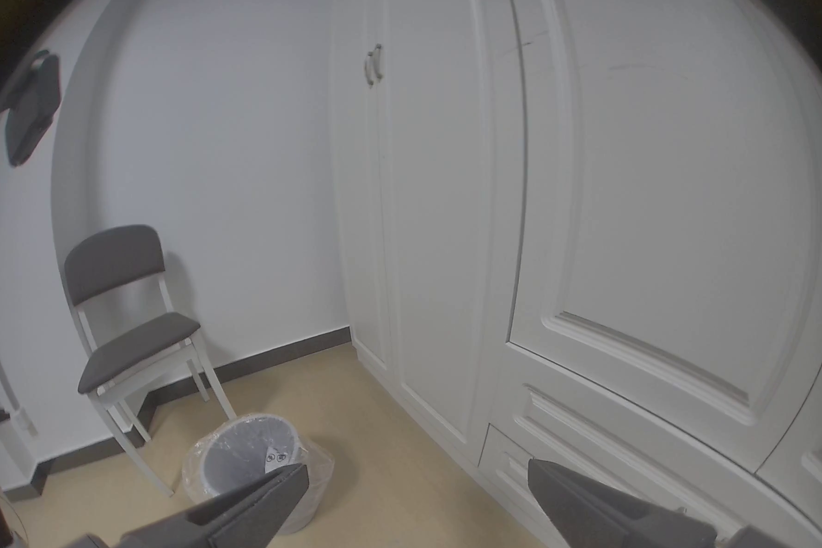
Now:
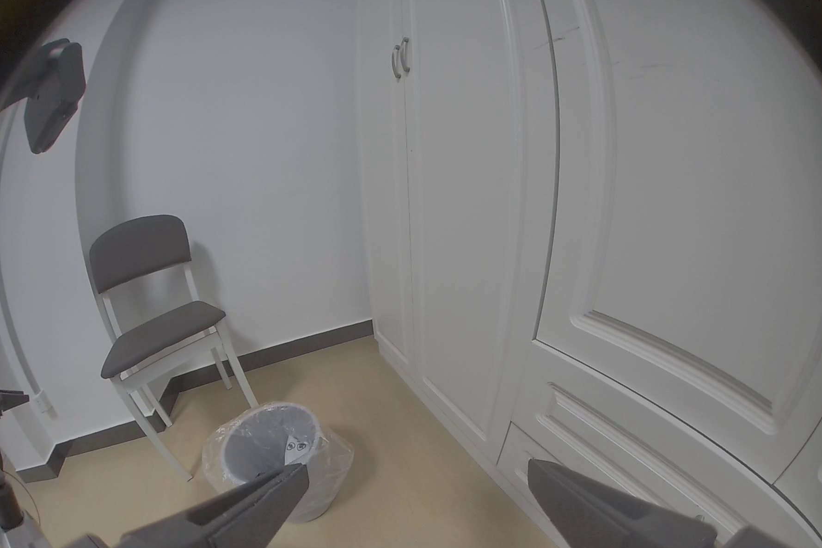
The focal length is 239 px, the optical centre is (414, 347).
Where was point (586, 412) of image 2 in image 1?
[562, 411]
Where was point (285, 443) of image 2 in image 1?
[264, 455]
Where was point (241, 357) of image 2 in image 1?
[218, 369]
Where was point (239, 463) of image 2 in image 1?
[219, 477]
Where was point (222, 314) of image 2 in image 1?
[197, 325]
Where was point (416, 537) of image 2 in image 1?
[402, 543]
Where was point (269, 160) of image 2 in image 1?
[244, 167]
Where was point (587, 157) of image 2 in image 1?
[555, 161]
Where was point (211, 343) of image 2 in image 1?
[187, 355]
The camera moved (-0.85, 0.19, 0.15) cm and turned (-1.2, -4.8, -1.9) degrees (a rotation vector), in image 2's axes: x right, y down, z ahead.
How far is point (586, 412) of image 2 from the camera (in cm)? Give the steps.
Same point in image 1: (562, 411)
Lens distortion: too large to triangulate
Depth by eye ≈ 29.0 cm
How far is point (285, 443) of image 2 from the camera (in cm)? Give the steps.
Same point in image 1: (264, 455)
Lens distortion: too large to triangulate
Depth by eye ≈ 54.1 cm
